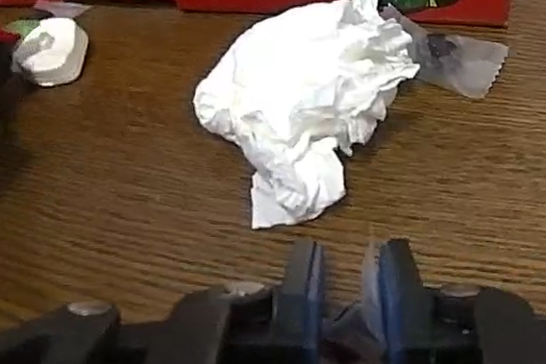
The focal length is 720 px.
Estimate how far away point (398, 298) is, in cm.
10.6
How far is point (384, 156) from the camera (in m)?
0.216
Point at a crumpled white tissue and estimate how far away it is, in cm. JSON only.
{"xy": [310, 93], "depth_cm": 19.2}
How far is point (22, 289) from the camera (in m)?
0.178
